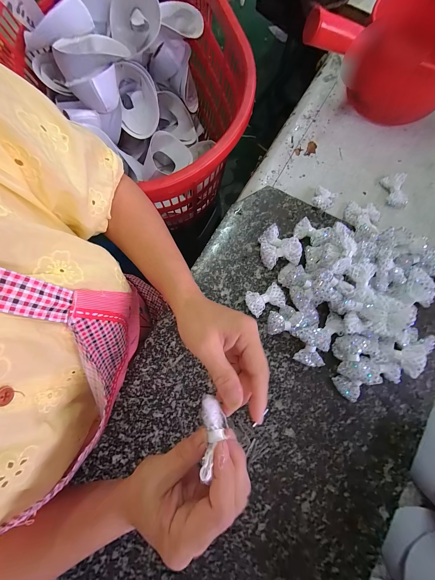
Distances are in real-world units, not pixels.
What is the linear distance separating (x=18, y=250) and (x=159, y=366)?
220 millimetres

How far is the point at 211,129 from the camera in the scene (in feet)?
2.291

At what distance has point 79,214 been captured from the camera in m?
0.202

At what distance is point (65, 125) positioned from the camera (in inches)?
7.42

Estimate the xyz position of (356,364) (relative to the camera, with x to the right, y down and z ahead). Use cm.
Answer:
(17.9, 9.6, 28.7)

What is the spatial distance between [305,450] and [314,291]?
208mm

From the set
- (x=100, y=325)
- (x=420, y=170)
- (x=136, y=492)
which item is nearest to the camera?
(x=136, y=492)

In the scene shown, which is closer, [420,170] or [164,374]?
[164,374]

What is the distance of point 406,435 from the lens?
0.292 metres

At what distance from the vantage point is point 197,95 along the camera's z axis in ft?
2.159

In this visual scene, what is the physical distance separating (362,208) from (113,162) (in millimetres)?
374

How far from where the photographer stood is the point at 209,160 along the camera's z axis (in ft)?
1.259

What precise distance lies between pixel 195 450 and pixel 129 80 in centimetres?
77.8

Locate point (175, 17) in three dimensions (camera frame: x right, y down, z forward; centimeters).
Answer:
(-9.0, -58.6, 47.9)

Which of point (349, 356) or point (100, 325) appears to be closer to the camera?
point (100, 325)

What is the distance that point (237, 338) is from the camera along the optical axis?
0.183 meters

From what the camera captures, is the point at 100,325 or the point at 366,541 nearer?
the point at 100,325

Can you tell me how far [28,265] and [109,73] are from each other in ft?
1.851

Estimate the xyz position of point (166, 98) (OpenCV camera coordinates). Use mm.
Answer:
(-137, -518, 602)

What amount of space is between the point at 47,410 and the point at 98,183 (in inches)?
8.25

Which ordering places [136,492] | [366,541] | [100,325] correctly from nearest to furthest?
1. [136,492]
2. [100,325]
3. [366,541]

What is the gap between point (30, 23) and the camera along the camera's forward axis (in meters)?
0.510

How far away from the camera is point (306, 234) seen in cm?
33.8
